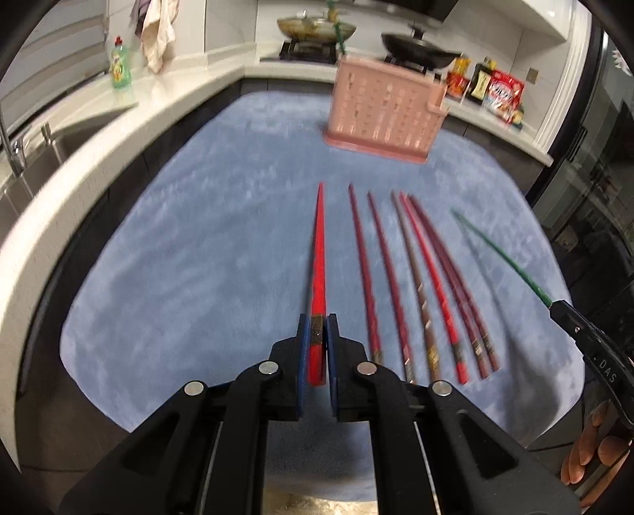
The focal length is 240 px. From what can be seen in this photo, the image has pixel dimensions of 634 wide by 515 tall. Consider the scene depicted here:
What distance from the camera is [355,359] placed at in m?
0.085

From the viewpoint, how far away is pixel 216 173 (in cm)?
28.1

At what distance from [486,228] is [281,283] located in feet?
0.995

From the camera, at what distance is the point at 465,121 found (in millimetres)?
657

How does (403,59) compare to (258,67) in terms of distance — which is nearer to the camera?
(258,67)

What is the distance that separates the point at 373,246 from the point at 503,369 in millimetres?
193

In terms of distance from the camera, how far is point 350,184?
11.61 inches

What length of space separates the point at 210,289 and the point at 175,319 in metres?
0.040

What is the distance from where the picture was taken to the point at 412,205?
0.293 metres

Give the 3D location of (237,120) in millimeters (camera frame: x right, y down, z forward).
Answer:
(-149, -257, 388)

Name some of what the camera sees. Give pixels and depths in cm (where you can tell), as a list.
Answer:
- bright red chopstick [317, 258]
- pink perforated utensil holder [382, 113]: 30.8 cm
- green soap bottle [120, 65]

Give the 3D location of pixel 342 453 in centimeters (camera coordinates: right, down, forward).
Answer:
(1.8, 13.6, 12.8)

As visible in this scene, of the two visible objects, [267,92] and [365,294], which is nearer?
[365,294]

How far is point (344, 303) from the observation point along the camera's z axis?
7.88 inches

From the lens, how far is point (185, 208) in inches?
9.40

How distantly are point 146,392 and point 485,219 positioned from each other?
0.460m

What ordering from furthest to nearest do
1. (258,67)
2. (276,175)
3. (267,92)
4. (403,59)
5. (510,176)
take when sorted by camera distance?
(510,176), (403,59), (258,67), (267,92), (276,175)

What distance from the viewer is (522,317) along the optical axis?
215mm
